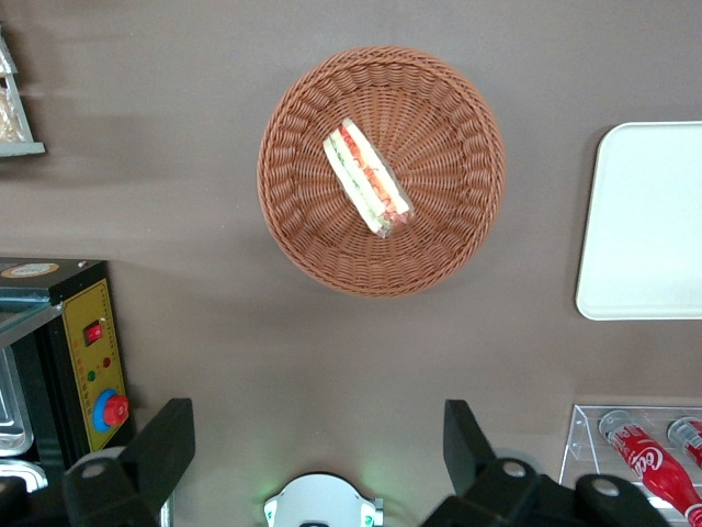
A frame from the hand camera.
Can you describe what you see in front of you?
I see a grey surface with a wrapped sandwich in a round wicker basket, a white tray, red bottles in a clear holder, and a black appliance with a yellow control panel, with black gripper parts along the bottom.
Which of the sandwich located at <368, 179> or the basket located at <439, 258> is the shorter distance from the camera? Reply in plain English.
The nearer one is the sandwich.
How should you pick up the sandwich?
Grip it gently across its narrow width so the soft filling isn't squashed.
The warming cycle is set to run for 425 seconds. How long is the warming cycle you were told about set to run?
425 seconds
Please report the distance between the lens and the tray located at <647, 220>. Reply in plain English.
22.2in from the camera.
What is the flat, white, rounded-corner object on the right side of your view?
It is a white tray.
